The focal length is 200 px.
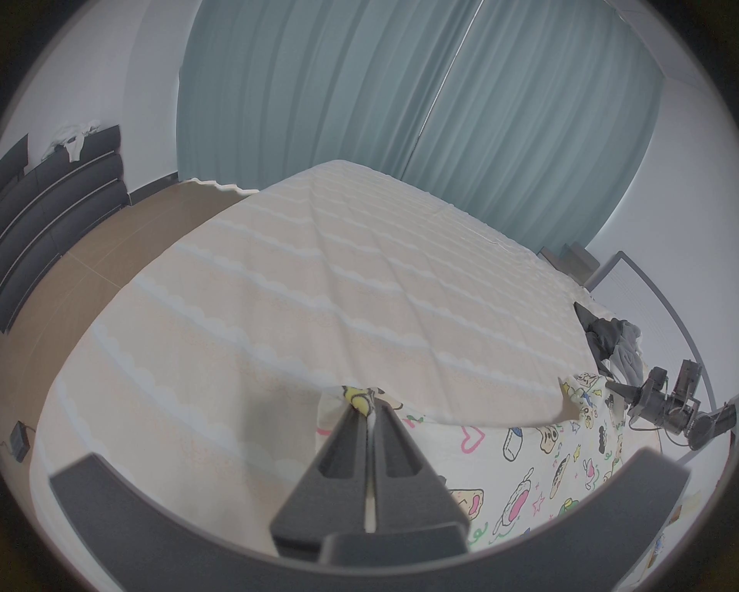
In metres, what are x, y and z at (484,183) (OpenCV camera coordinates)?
(0.708, -0.690, 1.020)

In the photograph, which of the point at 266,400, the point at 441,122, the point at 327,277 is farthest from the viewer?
the point at 441,122

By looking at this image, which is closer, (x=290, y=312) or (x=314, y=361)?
(x=314, y=361)

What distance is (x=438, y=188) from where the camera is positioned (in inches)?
42.88

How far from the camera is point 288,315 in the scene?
196 mm

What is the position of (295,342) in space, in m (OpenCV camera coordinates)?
(-0.069, 0.044, 0.178)

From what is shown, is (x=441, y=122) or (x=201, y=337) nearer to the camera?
(x=201, y=337)

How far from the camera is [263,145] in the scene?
0.987 m

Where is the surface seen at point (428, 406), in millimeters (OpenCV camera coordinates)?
(57, 106, 174)

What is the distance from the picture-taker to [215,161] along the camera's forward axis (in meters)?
1.039

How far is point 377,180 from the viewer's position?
73.6 cm

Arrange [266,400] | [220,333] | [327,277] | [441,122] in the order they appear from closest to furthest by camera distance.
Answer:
[266,400], [220,333], [327,277], [441,122]

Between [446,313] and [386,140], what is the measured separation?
1.103 meters

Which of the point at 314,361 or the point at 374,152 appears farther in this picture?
the point at 374,152

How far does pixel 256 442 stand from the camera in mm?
111

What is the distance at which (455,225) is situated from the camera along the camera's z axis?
65.4 cm

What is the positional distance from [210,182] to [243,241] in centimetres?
158.6

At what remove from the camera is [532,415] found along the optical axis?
0.653 feet

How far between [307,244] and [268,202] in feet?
0.532

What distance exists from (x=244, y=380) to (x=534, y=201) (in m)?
1.662

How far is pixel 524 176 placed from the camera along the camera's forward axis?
0.932 meters

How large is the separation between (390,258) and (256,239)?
0.214m

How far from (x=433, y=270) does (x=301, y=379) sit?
0.961 feet
